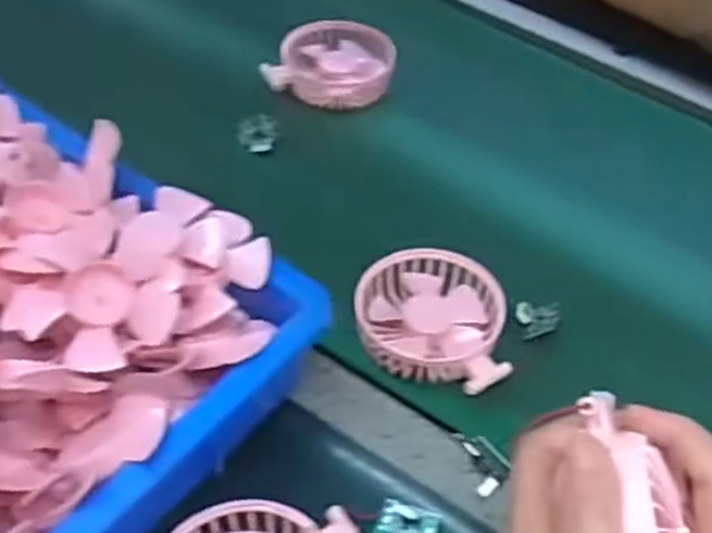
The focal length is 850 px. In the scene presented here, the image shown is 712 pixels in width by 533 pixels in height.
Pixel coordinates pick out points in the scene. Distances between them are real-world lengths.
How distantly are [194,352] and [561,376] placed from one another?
238mm

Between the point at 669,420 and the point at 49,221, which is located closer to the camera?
the point at 669,420

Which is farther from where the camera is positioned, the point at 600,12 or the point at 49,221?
the point at 600,12

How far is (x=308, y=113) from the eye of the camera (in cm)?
68.5

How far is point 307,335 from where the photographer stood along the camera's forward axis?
0.44 meters

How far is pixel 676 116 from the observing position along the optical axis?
0.72 meters

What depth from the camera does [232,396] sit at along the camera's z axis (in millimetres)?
415

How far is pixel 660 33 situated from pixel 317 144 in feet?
1.15

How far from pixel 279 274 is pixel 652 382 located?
257mm

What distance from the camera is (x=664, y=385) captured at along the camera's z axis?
1.781ft

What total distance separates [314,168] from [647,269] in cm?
27.2

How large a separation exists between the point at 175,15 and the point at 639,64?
411 millimetres

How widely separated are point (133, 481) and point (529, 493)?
0.17 m

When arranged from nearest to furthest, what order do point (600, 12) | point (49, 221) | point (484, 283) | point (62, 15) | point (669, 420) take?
point (669, 420)
point (49, 221)
point (484, 283)
point (62, 15)
point (600, 12)

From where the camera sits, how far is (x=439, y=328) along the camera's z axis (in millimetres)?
520

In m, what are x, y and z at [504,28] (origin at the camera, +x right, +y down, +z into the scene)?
(0.139, -0.222, 0.791)

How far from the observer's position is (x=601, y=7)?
0.81 meters

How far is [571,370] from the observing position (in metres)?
0.54

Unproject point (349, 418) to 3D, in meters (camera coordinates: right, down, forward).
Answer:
(-0.003, 0.087, 0.486)

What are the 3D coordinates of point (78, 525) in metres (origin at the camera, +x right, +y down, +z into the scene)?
(-0.117, 0.110, 0.372)

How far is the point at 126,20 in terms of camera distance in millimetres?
734

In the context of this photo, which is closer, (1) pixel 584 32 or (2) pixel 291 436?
(2) pixel 291 436

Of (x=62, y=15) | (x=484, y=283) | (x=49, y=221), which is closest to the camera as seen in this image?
(x=49, y=221)
